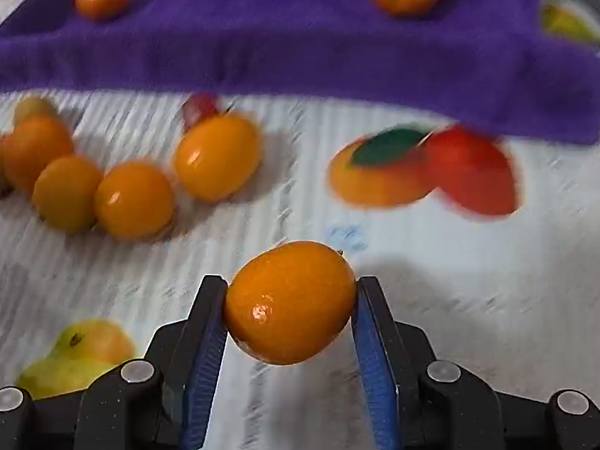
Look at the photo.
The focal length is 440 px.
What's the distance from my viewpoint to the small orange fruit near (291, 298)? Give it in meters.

It's roughly 0.10 m from the lens.

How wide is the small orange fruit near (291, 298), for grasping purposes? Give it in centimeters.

Roughly 3 cm.

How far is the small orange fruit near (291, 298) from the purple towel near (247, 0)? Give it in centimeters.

Approximately 23 cm.

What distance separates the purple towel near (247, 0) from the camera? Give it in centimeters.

The purple towel near (247, 0) sits about 28 cm away.

